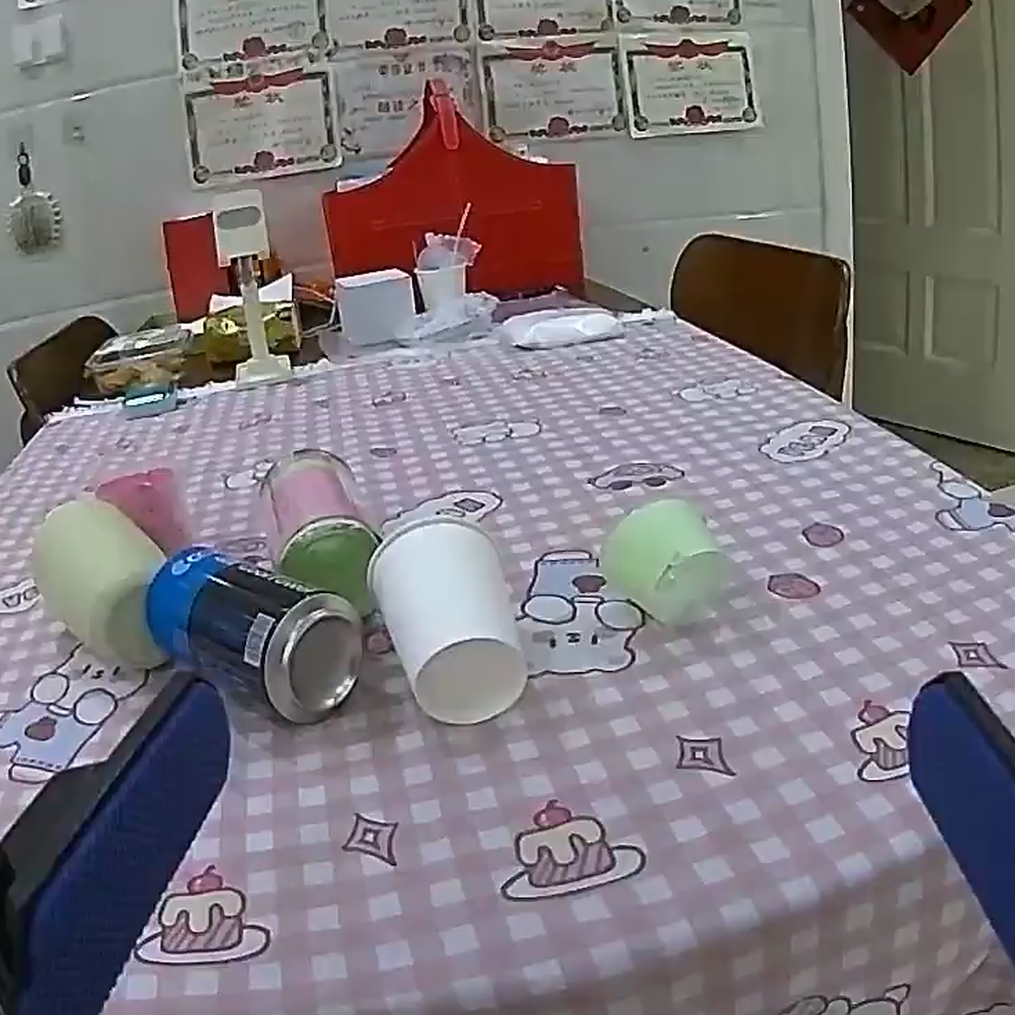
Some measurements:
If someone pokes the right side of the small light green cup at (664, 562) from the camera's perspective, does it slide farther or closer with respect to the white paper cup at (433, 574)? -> closer
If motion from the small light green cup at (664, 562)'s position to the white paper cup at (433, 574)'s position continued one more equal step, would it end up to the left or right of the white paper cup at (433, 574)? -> left
